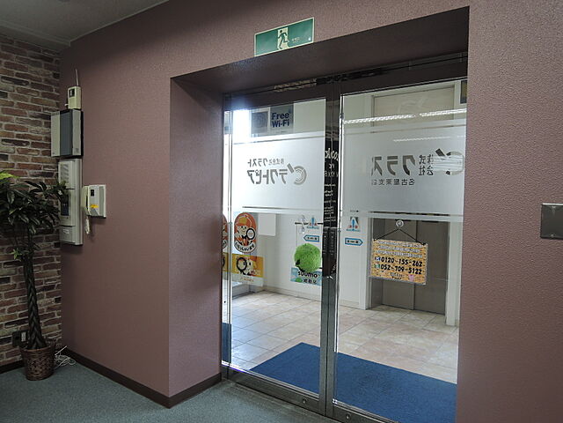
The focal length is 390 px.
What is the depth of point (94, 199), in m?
2.918
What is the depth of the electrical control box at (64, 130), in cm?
313.9
